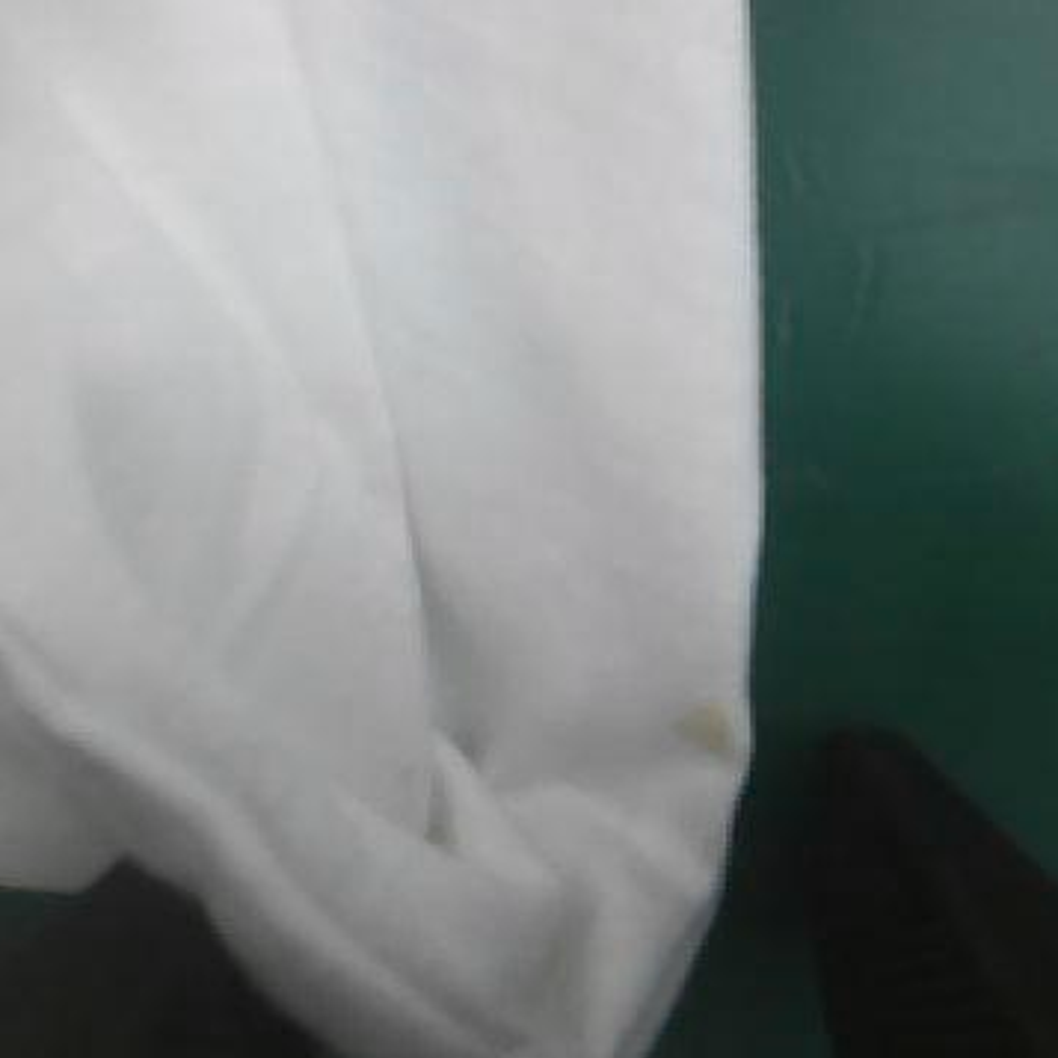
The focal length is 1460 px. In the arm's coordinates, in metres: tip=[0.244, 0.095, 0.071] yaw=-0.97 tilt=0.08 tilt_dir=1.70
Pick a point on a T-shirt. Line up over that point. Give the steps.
T-shirt: at (66, 247)
Going straight down, the gripper lands at: (579, 829)
Error right in the image ≈ -0.035 m
Error up in the image ≈ 0.050 m
Image right, in the arm's axes = (cos(yaw), sin(yaw)) = (cos(-0.97), sin(-0.97)) = (0.565, -0.825)
Image up, in the arm's axes = (-sin(yaw), cos(yaw)) = (0.825, 0.565)
Move = error right × image right + error up × image up = -0.035 × (0.565, -0.825) + 0.050 × (0.825, 0.565) = (0.021, 0.057) m
New position = tip + move = (0.244, 0.095) + (0.021, 0.057) = (0.265, 0.152) m
Distance to move = √(0.021² + 0.057²) = 0.061 m
Lined up before the move (within 0.02 m)? 0.061 ≥ 0.02, so no
